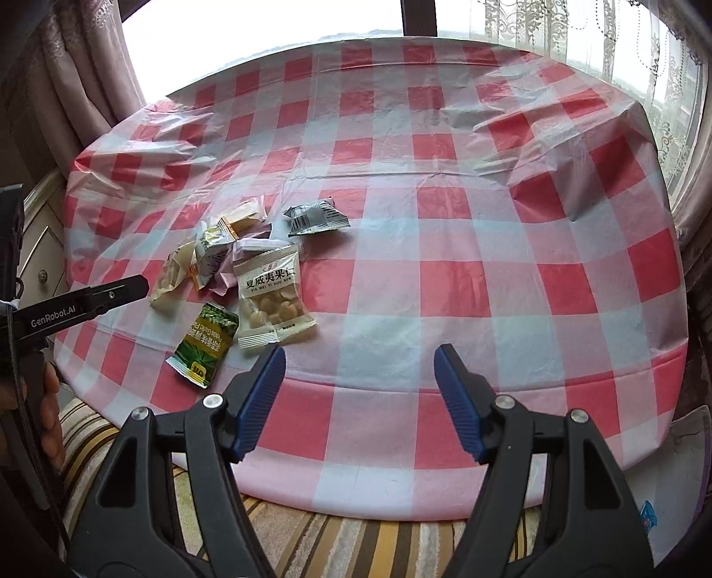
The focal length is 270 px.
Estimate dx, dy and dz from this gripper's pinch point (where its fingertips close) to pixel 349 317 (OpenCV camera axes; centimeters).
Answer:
(-1.0, -0.6, 7.8)

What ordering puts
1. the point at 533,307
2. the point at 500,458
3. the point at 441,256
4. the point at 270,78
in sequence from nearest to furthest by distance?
the point at 500,458 → the point at 533,307 → the point at 441,256 → the point at 270,78

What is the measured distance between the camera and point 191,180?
0.40 meters

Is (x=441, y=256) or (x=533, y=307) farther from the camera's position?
(x=441, y=256)

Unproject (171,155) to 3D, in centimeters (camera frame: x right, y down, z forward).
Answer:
(-35.6, -22.8, 38.9)

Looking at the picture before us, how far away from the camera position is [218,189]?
1.186 feet

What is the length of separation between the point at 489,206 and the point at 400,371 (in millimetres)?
199

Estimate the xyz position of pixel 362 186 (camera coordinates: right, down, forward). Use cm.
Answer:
(0.2, -10.6, 30.8)

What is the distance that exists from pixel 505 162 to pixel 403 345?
255 millimetres

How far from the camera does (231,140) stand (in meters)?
0.42

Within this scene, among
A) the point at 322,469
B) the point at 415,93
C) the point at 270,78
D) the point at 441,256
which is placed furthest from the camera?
the point at 270,78

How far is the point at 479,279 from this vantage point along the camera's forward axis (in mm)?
213

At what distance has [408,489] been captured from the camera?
0.406ft

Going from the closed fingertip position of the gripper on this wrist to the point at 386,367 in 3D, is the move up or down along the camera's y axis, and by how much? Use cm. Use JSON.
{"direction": "down", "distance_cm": 2.6}

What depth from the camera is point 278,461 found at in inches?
5.59

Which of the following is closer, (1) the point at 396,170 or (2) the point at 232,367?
(2) the point at 232,367

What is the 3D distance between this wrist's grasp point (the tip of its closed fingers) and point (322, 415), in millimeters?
69

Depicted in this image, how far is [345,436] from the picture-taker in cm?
15.3

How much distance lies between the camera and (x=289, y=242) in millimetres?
250

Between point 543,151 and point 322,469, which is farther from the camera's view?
point 543,151

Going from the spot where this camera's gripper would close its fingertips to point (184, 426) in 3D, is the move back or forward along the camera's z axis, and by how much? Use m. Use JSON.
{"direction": "back", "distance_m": 0.068}

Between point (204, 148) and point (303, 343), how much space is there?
17.69 inches

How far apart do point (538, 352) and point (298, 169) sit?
35.0 cm

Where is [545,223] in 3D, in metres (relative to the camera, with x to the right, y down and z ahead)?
(0.194, -0.056, 0.238)

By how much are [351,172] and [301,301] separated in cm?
19.4

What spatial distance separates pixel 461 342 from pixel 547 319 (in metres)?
0.08

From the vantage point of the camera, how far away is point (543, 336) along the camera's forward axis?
0.17 meters
